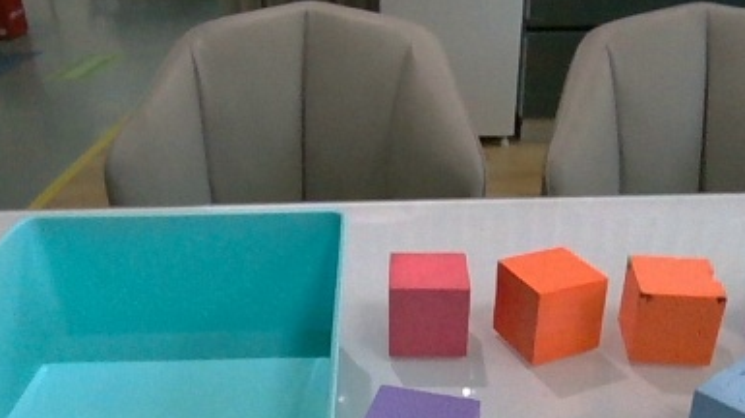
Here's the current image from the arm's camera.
range the teal bin at pixel (111, 351) to the pink cube at pixel (430, 283) (centimeters):
24.9
object width the pink cube at pixel (430, 283) (centimeters):
5.7
the teal bin range from camera (centimeters):
58.9
